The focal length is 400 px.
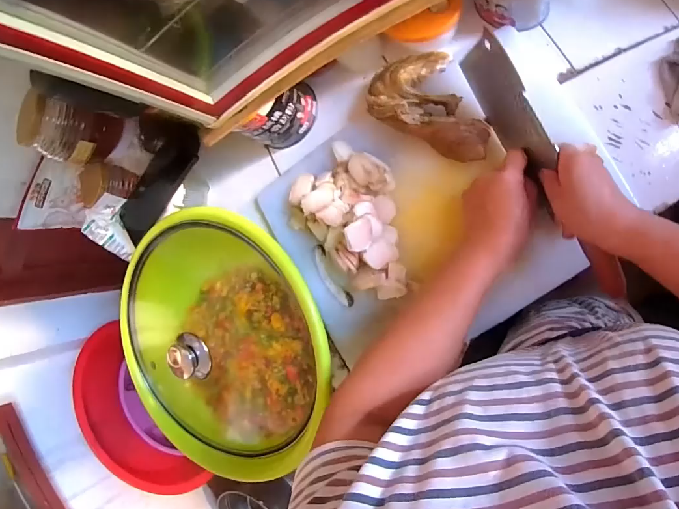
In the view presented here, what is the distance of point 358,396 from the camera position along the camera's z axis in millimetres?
329

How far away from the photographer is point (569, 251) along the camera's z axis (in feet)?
1.369

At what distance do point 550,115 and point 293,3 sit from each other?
319 mm

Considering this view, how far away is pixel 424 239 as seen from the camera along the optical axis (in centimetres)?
46.3

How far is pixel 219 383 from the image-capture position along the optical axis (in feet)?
1.835

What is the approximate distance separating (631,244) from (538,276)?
0.165m

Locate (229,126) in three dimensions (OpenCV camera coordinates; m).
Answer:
(-0.124, -0.136, 0.411)

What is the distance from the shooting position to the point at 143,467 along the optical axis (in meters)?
1.407

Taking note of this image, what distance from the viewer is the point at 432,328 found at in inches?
13.51

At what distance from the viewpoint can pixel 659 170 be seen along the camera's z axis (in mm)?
364

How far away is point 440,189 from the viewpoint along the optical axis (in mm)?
458

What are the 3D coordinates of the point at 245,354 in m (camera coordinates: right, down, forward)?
(-0.132, 0.134, 0.524)

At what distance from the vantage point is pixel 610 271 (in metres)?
0.317

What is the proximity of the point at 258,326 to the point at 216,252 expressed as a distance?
149 millimetres

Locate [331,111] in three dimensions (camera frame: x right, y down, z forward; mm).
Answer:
(-17, -189, 511)

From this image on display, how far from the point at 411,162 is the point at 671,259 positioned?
0.319 meters
